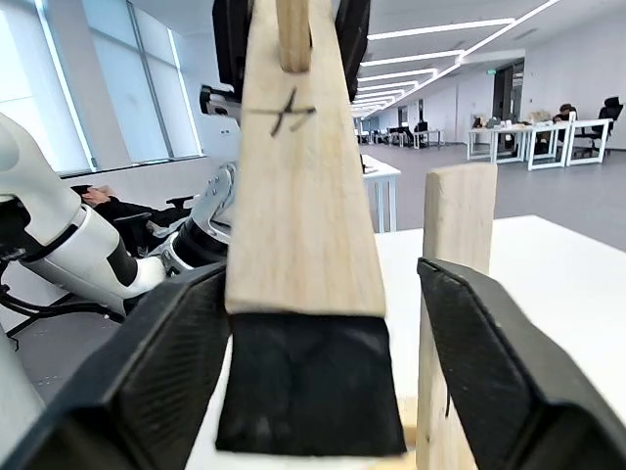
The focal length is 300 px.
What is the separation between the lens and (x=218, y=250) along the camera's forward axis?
0.960 feet

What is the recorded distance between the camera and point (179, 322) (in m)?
0.064

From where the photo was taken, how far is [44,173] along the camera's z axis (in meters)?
0.246

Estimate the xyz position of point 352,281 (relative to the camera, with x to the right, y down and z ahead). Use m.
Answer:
(0.008, 0.009, 0.085)

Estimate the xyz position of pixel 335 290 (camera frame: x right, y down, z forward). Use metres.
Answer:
(0.003, 0.012, 0.084)

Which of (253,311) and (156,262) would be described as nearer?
(253,311)

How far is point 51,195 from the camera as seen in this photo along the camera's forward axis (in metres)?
0.251

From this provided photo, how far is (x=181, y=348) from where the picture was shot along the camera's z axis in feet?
0.213

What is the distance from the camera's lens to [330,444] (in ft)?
0.242

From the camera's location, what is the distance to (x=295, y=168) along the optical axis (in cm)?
9.9

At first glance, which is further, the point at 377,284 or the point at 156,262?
the point at 156,262

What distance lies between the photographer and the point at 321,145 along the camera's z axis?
102mm

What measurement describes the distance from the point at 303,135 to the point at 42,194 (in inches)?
10.54

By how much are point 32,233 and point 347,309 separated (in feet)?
0.964

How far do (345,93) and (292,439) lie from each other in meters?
0.114

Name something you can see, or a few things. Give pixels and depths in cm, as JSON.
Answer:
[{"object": "black cap", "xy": [302, 383], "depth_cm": 7.7}, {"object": "pencilled cross", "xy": [290, 111], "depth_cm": 10.7}]

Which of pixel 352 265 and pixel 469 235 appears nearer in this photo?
pixel 352 265

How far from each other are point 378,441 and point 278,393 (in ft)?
0.090
